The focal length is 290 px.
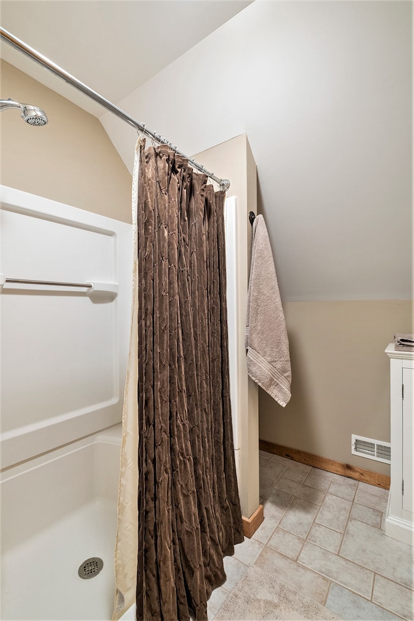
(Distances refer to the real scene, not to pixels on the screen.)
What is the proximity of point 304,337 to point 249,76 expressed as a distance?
5.62ft

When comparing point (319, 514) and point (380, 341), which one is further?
point (380, 341)

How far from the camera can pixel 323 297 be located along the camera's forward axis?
2.17m

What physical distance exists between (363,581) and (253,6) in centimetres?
252

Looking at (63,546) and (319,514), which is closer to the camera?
(63,546)

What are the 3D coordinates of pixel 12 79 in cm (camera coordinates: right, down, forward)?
(-106, -126, 156)

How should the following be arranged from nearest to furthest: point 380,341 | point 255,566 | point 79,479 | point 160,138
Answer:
point 160,138, point 255,566, point 79,479, point 380,341

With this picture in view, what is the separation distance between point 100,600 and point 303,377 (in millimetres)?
1760

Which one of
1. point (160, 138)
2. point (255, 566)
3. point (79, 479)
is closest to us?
point (160, 138)

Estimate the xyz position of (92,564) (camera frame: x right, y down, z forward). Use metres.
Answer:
(-0.52, 1.15, 1.30)

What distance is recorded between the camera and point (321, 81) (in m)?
1.29

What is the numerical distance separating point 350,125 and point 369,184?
31 centimetres

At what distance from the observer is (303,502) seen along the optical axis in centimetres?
178

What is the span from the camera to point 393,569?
1306 millimetres

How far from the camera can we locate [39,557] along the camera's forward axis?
4.30 feet

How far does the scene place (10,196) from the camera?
4.27ft

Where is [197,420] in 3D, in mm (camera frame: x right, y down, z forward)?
(-39, 459, 1192)

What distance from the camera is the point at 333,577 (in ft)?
4.17

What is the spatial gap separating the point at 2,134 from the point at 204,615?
2380 mm

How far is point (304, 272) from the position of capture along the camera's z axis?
2.09 m

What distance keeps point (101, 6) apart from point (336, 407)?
2.65 m

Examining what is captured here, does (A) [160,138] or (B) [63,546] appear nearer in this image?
(A) [160,138]

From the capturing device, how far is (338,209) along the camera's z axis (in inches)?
65.5
